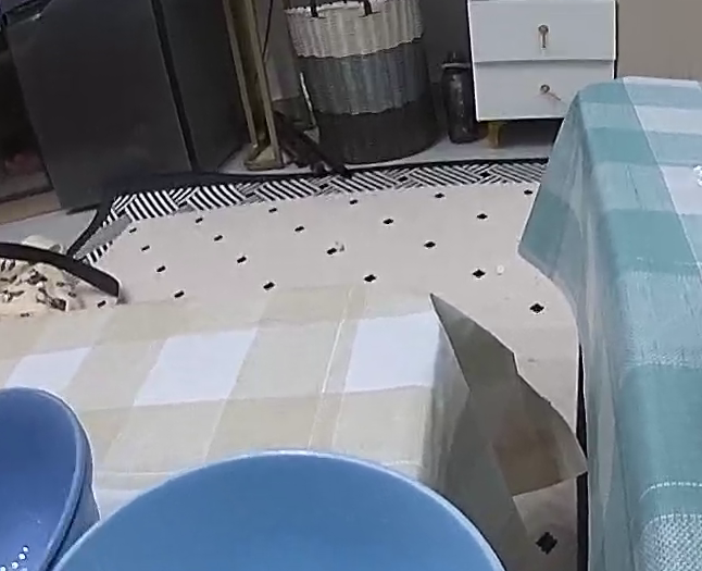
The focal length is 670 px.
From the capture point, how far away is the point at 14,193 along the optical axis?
2.020 m

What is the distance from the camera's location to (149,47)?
1600mm

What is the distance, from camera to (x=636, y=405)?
0.751ft

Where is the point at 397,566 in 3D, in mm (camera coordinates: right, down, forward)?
(14, 95, 213)

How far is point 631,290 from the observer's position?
28.8cm

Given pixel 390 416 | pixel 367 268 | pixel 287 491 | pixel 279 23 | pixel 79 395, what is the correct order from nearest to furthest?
1. pixel 287 491
2. pixel 390 416
3. pixel 79 395
4. pixel 367 268
5. pixel 279 23

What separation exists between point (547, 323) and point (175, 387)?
0.713 metres

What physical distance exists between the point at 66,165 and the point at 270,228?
80.3 centimetres

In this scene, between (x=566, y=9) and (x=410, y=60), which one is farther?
(x=410, y=60)

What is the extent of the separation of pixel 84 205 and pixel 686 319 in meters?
1.917

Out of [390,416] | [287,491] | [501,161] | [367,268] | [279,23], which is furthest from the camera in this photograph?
[279,23]

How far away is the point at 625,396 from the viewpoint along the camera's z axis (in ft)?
0.781

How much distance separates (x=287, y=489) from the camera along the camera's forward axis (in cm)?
23.3

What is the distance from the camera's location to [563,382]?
890 mm

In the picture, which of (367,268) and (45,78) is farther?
(45,78)

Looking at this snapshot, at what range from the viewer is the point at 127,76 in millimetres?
1658

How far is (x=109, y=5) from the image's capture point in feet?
5.085

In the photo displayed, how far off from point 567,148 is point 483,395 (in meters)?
0.244

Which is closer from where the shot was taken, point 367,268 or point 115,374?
point 115,374

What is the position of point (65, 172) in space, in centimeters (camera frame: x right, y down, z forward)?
(-85.4, -36.9, 185.1)

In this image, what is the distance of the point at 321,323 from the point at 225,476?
0.231 meters

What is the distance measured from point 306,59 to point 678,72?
914mm

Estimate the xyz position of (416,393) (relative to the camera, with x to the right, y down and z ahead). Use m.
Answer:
(0.038, 0.062, 0.380)
